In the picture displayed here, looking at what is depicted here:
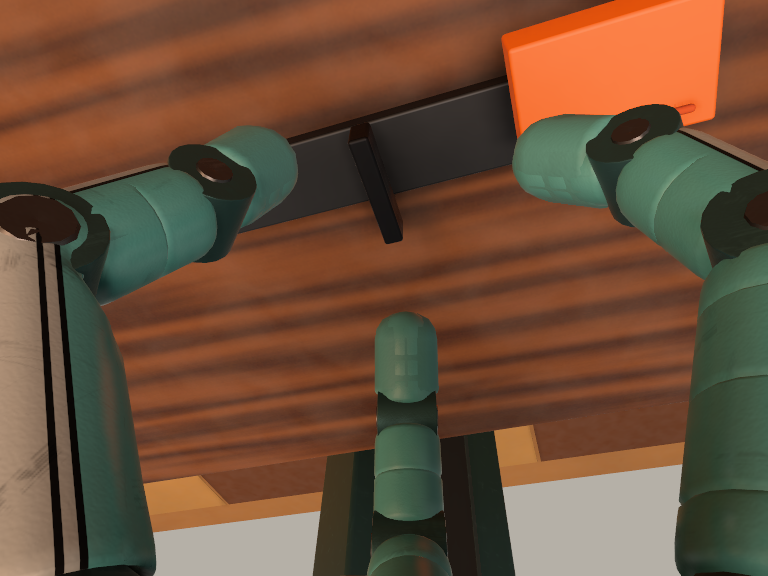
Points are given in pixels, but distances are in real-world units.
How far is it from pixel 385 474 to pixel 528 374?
13.46 inches

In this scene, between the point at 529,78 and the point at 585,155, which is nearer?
the point at 585,155

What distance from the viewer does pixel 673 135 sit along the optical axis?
94mm

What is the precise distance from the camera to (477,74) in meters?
0.300

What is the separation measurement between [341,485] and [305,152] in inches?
19.37

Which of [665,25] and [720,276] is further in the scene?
[665,25]

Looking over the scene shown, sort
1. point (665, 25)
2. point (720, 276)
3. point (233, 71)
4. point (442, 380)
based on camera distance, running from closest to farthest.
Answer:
point (720, 276)
point (665, 25)
point (233, 71)
point (442, 380)

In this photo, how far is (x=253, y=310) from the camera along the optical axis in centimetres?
42.2

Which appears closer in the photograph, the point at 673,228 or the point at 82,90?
the point at 673,228

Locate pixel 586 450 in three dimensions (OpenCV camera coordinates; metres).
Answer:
(0.699, 0.561, 1.872)

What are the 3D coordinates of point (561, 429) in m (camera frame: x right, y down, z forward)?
(0.589, 0.469, 1.798)

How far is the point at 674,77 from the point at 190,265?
0.320 meters

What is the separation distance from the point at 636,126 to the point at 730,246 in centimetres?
3.8

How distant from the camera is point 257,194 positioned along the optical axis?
4.38 inches

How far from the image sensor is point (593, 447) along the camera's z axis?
1.859 metres

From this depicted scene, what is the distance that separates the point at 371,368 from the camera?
462 mm

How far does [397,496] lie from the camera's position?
13.8 cm

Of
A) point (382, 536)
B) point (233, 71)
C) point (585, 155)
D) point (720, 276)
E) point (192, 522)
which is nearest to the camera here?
point (720, 276)

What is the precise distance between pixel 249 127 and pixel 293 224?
249 millimetres

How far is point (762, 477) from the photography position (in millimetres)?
51

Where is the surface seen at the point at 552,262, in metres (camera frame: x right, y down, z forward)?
(0.119, -0.018, 0.383)

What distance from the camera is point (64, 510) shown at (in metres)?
0.052

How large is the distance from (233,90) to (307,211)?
0.272 feet
